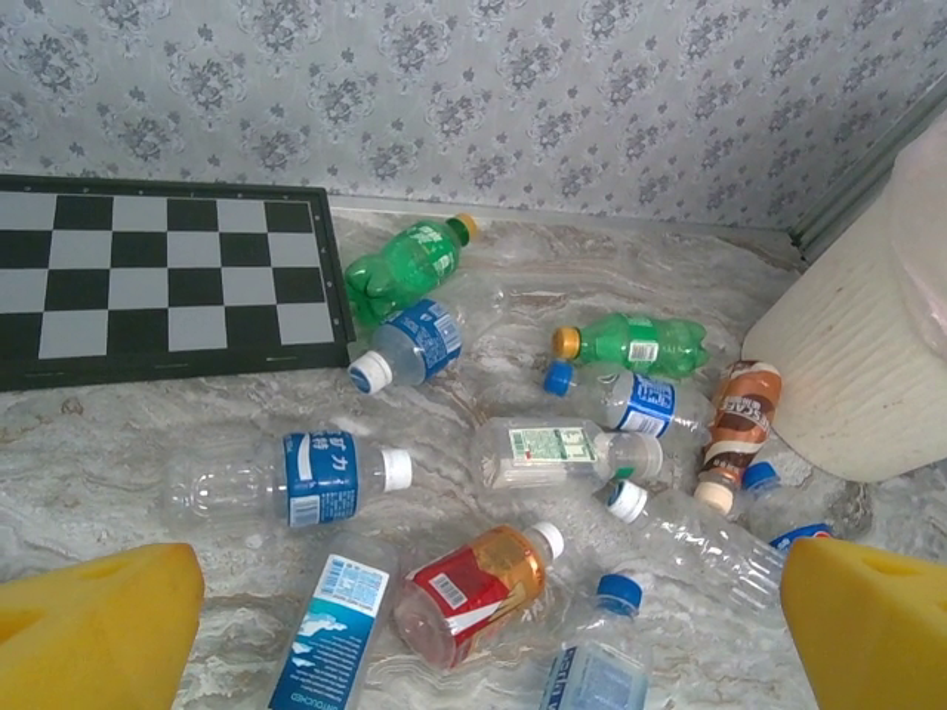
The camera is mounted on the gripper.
Prompt: If the loose plastic bottles @ (555, 451) were pushed toward the left edge of the photo, would it get horizontally farther from the green bottle @ (407, 266)?
A) yes
B) no
Response: B) no

Prompt: Nudge the loose plastic bottles @ (555, 451) a little rightward in the picture: are the green bottle @ (407, 266) and the loose plastic bottles @ (555, 451) then further apart or closer together?
A) closer together
B) further apart
Response: B) further apart

